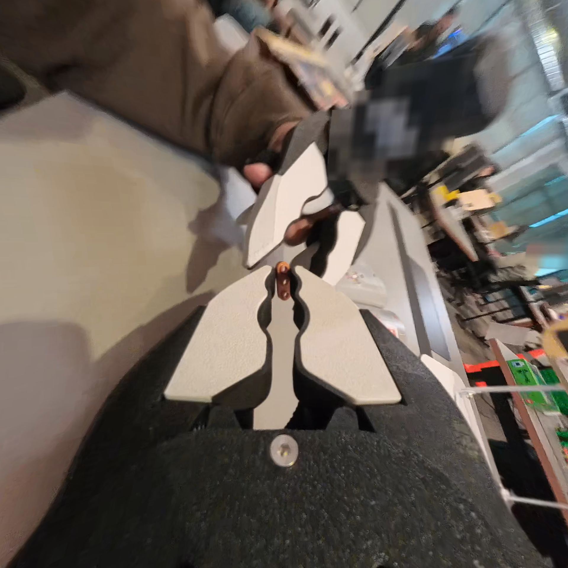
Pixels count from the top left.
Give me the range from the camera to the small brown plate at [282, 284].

roughly 0.14 m

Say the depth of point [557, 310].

roughly 3.67 m

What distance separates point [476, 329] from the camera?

roughly 3.86 m

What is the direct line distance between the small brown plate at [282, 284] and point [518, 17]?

roughly 7.64 m

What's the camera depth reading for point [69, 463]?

roughly 0.12 m

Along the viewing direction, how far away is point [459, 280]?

roughly 3.69 m

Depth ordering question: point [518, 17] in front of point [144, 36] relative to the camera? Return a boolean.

false

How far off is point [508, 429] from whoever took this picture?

roughly 1.28 m

